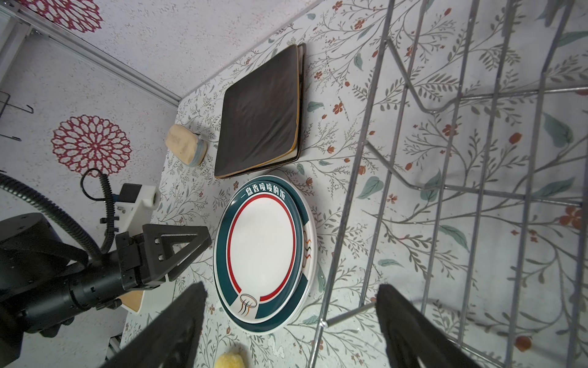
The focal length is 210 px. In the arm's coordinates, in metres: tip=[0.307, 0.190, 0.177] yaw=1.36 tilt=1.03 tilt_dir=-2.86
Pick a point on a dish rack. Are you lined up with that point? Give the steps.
Dish rack: at (480, 190)
Going straight down, the gripper lands at: (388, 280)
Error right in the picture: about 0.092 m
Error up in the picture: about 0.071 m
Picture right, in the arm's axes = (cos(yaw), sin(yaw)) = (cos(1.36), sin(1.36)) = (0.209, 0.978)
Picture up, in the arm's axes = (-sin(yaw), cos(yaw)) = (-0.978, 0.209)
Move = error right * picture right + error up * picture up = 0.092 * (0.209, 0.978) + 0.071 * (-0.978, 0.209) = (-0.050, 0.105) m
Goal = tip + move = (0.307, 0.190) + (-0.050, 0.105) = (0.257, 0.295) m
Distance to move = sqrt((-0.050)^2 + 0.105^2) = 0.116 m
Lined up (within 0.02 m)? 0.116 >= 0.02, so no
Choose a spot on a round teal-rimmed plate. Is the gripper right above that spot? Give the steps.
Round teal-rimmed plate: at (258, 244)
Going straight down, the gripper lands at: (388, 280)
Error right in the picture: about -0.188 m
Error up in the picture: about 0.046 m
Picture right, in the arm's axes = (cos(yaw), sin(yaw)) = (cos(1.36), sin(1.36)) = (0.209, 0.978)
Picture up, in the arm's axes = (-sin(yaw), cos(yaw)) = (-0.978, 0.209)
Move = error right * picture right + error up * picture up = -0.188 * (0.209, 0.978) + 0.046 * (-0.978, 0.209) = (-0.084, -0.174) m
Goal = tip + move = (0.307, 0.190) + (-0.084, -0.174) = (0.223, 0.016) m
Distance to move = sqrt((-0.084)^2 + (-0.174)^2) = 0.193 m
Lined up (within 0.02 m)? 0.193 >= 0.02, so no
